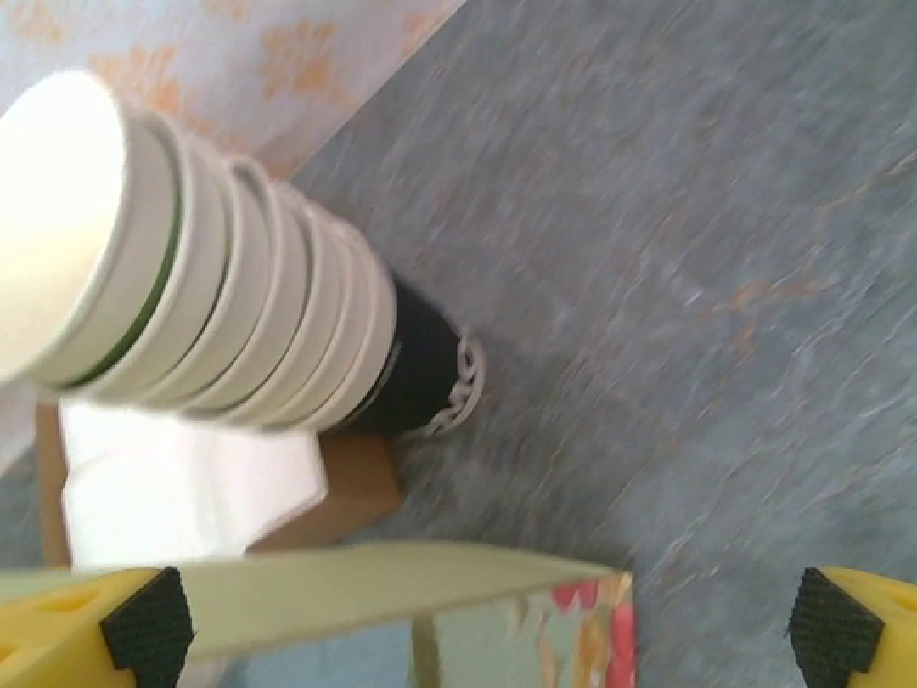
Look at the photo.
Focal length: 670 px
Measured along the approach axis, the fingertips are short of the brown card box at (364, 488) by eight inches.
Relative to the jaws, the side-to-side position of the brown card box at (364, 488) is two inches left.
The remaining forward travel before the fingers are even with the cup at (58, 238) is four inches.
